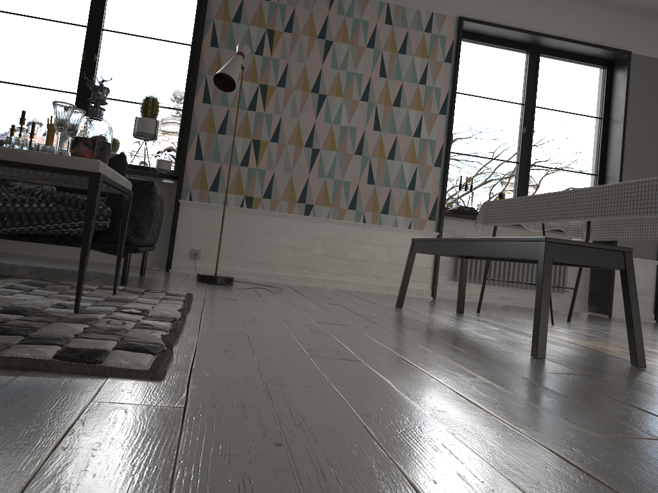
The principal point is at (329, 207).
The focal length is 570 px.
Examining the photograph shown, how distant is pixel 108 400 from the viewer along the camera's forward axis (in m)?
0.98

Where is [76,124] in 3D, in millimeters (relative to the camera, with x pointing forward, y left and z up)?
(2180, 967, 318)

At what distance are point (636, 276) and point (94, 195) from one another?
5.32 m

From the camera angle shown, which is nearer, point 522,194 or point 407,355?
point 407,355

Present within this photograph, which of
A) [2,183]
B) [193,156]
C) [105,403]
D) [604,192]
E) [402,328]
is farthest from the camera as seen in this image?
[193,156]

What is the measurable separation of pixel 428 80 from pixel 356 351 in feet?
12.7

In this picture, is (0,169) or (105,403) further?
(0,169)

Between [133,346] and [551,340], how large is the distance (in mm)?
2144

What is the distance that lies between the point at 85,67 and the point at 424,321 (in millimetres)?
3639

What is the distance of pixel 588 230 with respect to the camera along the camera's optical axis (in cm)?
402

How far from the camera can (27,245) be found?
4.72m

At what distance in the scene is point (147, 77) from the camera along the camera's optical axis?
34790mm

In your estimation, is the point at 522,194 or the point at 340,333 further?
the point at 522,194

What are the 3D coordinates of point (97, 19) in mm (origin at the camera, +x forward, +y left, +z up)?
(4864, 1976, 1611)

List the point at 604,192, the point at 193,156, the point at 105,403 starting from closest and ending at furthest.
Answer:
the point at 105,403
the point at 604,192
the point at 193,156

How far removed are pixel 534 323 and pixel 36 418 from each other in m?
1.78

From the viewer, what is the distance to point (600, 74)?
6043mm

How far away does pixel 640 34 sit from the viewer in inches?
224

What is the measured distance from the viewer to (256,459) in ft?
2.56

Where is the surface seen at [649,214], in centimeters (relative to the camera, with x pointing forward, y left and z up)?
(246, -139, -3)

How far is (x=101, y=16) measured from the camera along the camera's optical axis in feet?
16.0

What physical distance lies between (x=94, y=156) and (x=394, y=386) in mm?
1572

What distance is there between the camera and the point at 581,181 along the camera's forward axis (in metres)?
40.3
